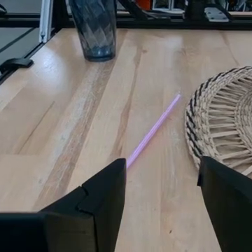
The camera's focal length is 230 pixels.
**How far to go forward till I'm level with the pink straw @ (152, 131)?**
17.1 cm

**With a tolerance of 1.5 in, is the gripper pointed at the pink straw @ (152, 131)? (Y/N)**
N

